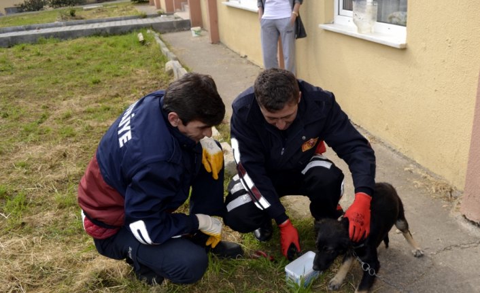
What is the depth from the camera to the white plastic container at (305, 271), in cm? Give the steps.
Edge pixels: (285, 274), (315, 255)
Real span parallel to the image plane ≈ 22.2 cm
Span in pixels = √((315 - 285)² + (274 - 255)²) = 36 px
Focal length ≈ 450 px
Depth = focal length × real span / span in pixels = 450 × 22.2 / 36 = 277.5 cm
